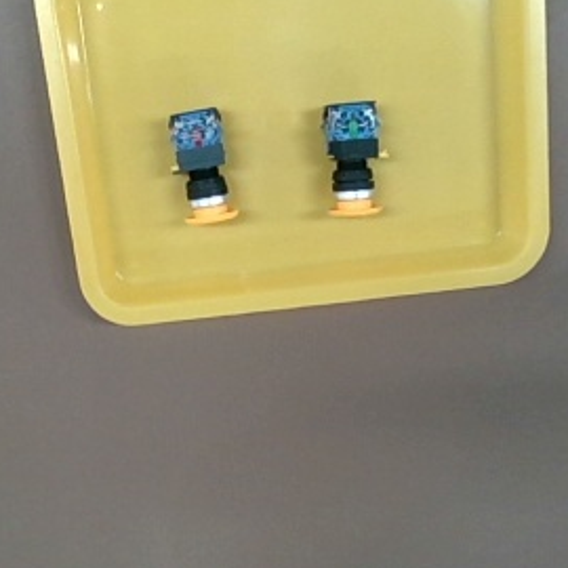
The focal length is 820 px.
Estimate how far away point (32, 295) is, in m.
0.61
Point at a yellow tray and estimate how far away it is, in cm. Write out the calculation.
Position in the image: (400, 1)
Opposite edges: (56, 137), (543, 76)
Apparent size = √((543 − 56)² + (137 − 76)²) = 491 px
Actual size ≈ 32.9 cm
Distance from the camera = focal length × actual size ÷ apparent size = 820 × 32.9 ÷ 491 = 54.9 cm
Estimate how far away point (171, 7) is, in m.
0.56
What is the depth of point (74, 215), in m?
0.57
